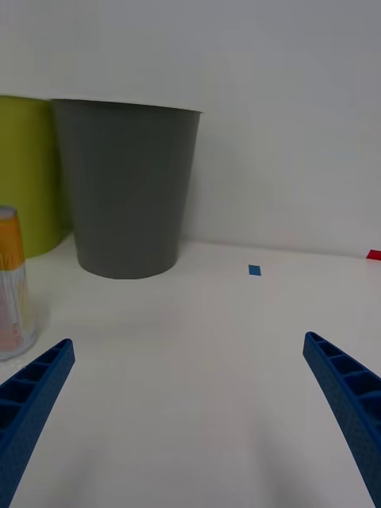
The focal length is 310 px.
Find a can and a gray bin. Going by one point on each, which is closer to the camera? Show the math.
Can: pixel (17, 329), depth ≈ 27.7 cm
Gray bin: pixel (127, 184), depth ≈ 38.2 cm
Depths: 27.7 < 38.2
Closer to the camera: can
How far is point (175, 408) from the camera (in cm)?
24.8
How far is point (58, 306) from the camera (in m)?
0.369
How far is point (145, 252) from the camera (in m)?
0.436
